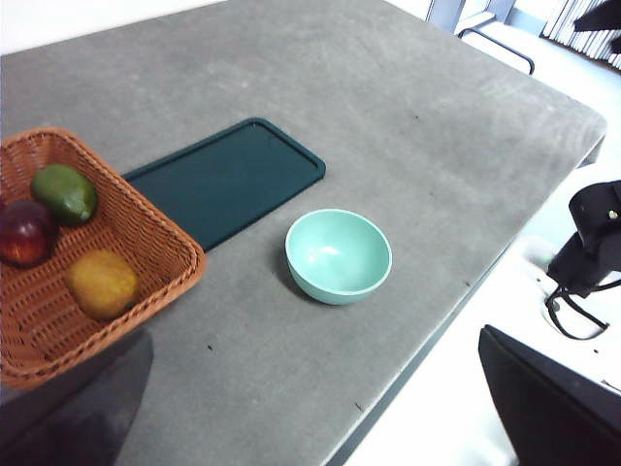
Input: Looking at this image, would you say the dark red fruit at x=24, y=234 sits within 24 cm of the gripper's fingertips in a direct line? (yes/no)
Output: no
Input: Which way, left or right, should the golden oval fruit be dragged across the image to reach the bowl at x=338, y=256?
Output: right
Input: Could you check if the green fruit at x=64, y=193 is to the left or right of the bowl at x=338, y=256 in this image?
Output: left
